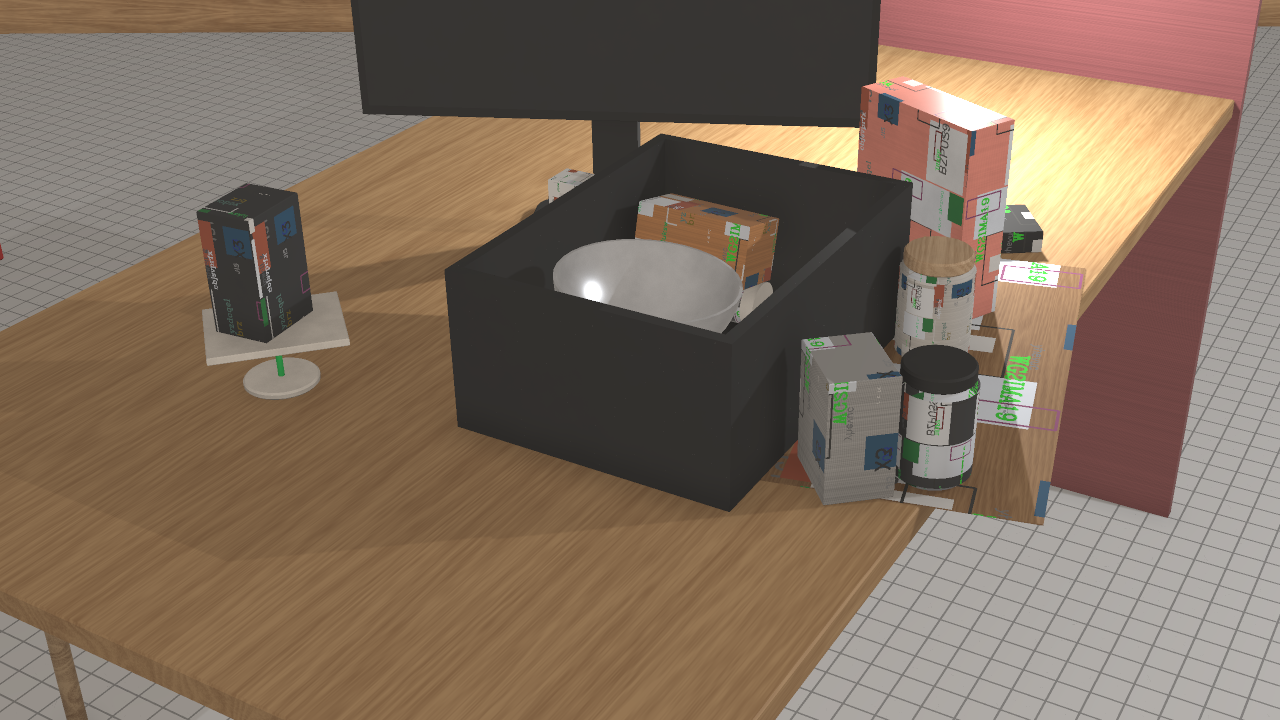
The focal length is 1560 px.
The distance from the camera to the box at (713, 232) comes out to 5 feet.
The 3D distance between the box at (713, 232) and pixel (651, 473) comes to 1 foot.
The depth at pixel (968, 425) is 5 feet.
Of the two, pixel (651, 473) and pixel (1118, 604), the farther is pixel (1118, 604).
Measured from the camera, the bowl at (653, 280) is 5 feet away.
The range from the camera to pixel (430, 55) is 6 feet.
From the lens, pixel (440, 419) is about 5 feet away.
